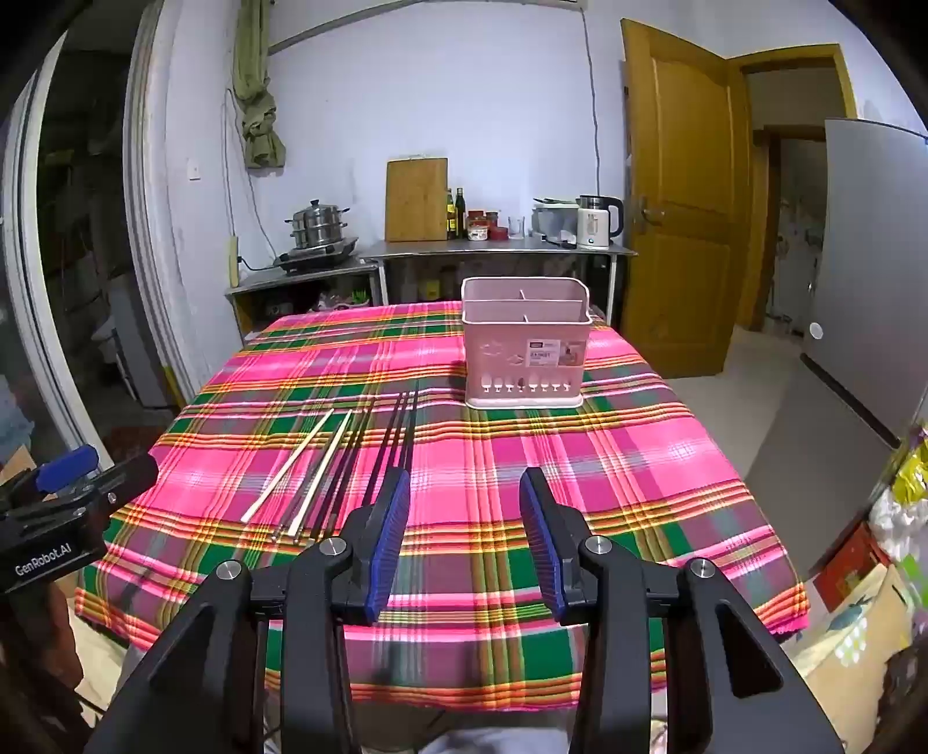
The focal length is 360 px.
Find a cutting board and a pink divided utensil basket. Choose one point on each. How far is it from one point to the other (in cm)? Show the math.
Cutting board: at (417, 184), depth ≈ 158.1 cm
Pink divided utensil basket: at (526, 328), depth ≈ 38.5 cm
Difference in the image plane ≈ 101.4 cm
Depth difference = 158.1 - 38.5 = 119.6 cm
Total distance = √(difference in the image plane² + depth difference²) = √(101.4² + 119.6²) = 156.8 cm
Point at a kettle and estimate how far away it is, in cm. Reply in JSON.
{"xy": [594, 231], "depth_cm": 133.8}
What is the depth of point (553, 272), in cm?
174.8
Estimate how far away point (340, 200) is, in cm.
163.8
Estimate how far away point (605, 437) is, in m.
0.378
